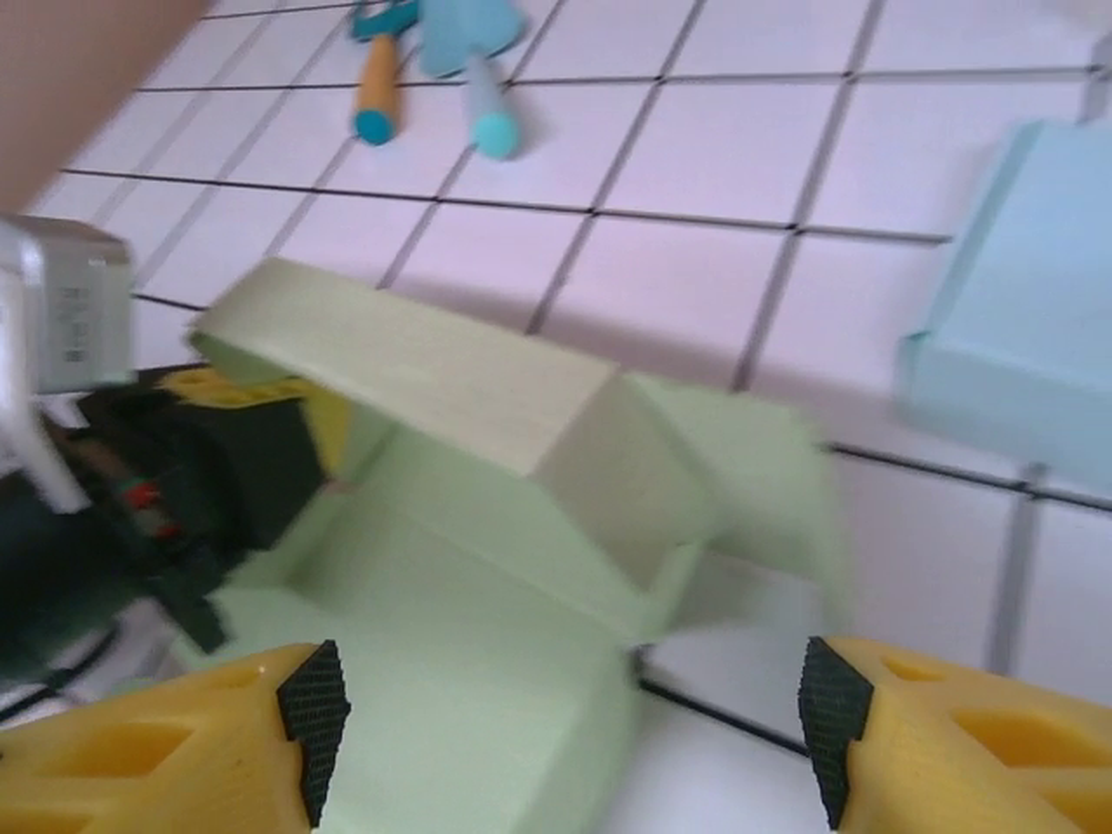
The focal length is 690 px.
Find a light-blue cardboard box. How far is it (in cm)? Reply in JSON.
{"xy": [1005, 372], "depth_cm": 20.0}
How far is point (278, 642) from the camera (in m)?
0.28
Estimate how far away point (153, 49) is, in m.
0.67
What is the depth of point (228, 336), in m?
0.20
